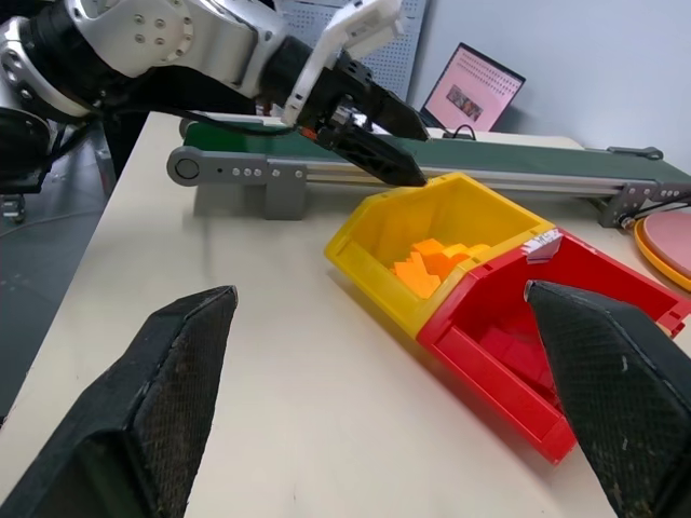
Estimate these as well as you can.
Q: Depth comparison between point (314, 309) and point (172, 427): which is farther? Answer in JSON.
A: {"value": "point (314, 309)"}
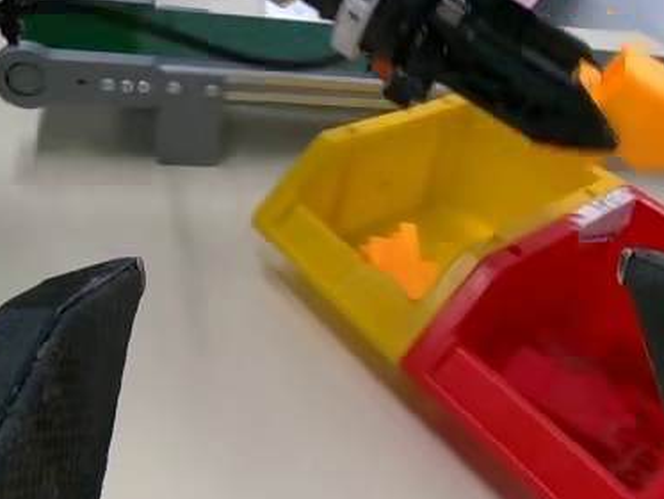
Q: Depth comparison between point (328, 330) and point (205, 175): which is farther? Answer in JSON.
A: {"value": "point (205, 175)"}
